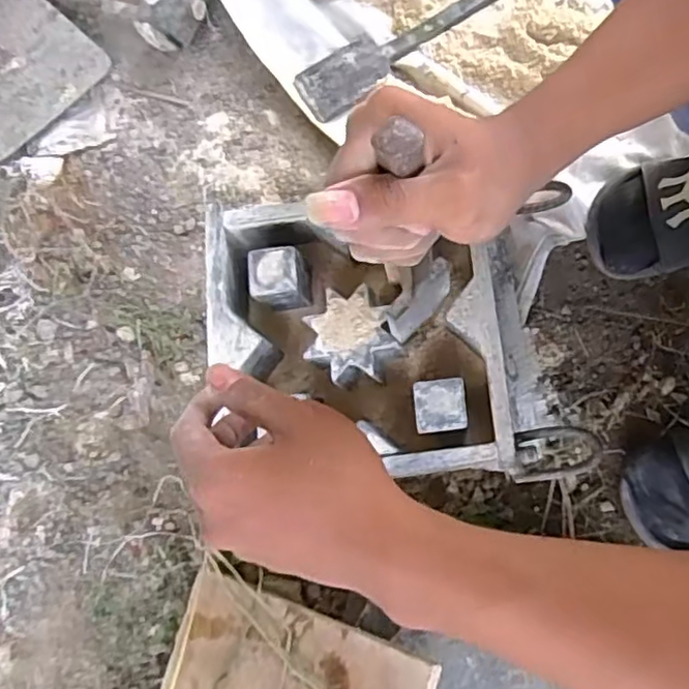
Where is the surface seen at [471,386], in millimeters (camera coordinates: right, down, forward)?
(111, 34, 555)

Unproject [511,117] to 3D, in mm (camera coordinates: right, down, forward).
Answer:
(82, -110, 304)

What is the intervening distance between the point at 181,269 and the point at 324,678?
0.405 m

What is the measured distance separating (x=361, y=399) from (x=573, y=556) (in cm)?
30.9

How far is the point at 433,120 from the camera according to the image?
0.289 meters

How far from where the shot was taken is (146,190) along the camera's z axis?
2.430ft

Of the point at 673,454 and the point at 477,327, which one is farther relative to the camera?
the point at 673,454

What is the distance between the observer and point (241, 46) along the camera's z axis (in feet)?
2.478

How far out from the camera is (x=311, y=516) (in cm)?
31.3

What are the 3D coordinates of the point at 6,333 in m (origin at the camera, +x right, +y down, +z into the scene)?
(-0.324, -0.015, 0.733)

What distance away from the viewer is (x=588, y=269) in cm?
63.4

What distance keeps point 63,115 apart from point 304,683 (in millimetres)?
613

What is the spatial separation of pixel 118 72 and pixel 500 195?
2.043 feet

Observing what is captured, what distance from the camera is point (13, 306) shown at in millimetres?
732

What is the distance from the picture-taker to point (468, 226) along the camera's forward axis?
29.2 cm

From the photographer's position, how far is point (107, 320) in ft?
2.350

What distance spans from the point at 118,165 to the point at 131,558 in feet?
1.310

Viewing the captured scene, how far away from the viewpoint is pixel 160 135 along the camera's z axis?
0.750 metres

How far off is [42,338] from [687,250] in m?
0.639
